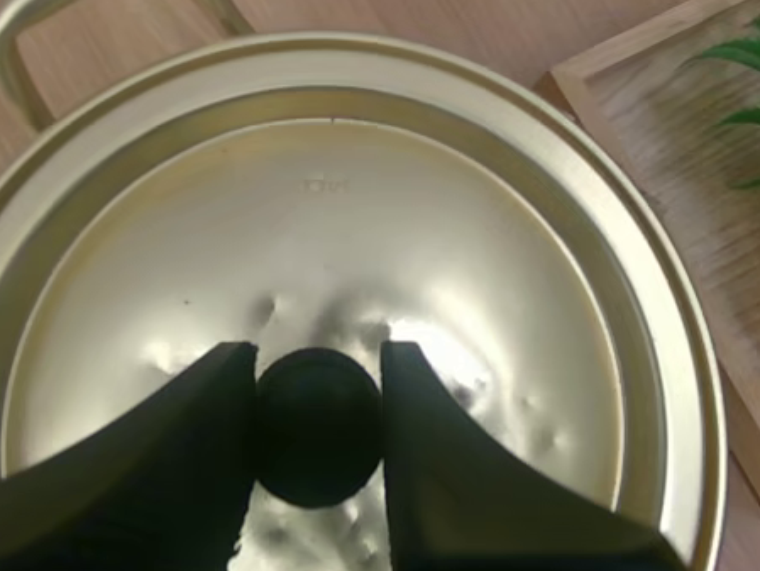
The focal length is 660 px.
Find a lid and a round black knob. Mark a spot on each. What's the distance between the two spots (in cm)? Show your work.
Lid: at (342, 207), depth ≈ 15.0 cm
Round black knob: at (319, 429), depth ≈ 11.6 cm
Gap in the image plane ≈ 3.8 cm
Depth gap = 15.0 − 11.6 = 3.4 cm
Total distance = √(gap in the image plane² + depth gap²) = √(3.8² + 3.4²) = 5.1 cm
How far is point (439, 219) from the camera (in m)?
0.150
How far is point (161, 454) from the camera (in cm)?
7.9
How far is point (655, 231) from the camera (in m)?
0.149
